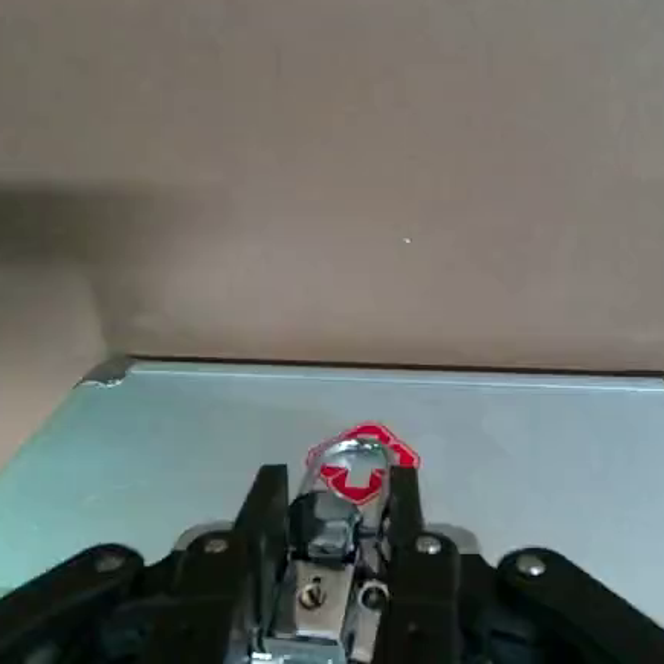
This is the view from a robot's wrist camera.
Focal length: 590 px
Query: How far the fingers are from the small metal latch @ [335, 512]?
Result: 1.6 centimeters.
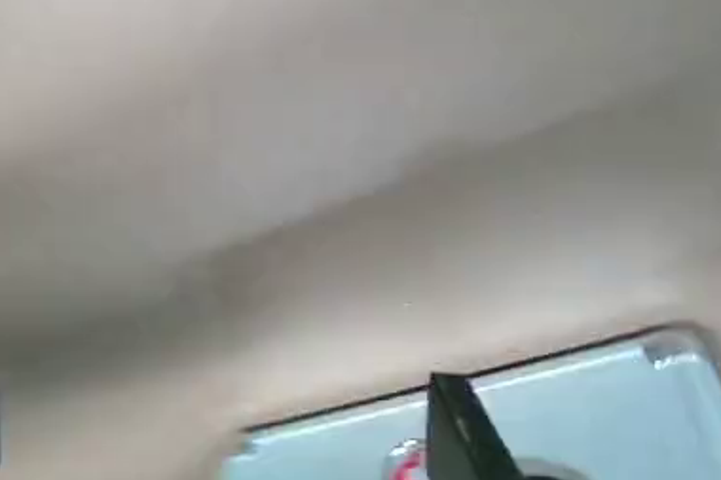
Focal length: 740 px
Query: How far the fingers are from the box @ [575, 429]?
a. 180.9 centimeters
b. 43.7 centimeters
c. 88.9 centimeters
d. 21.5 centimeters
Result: d.
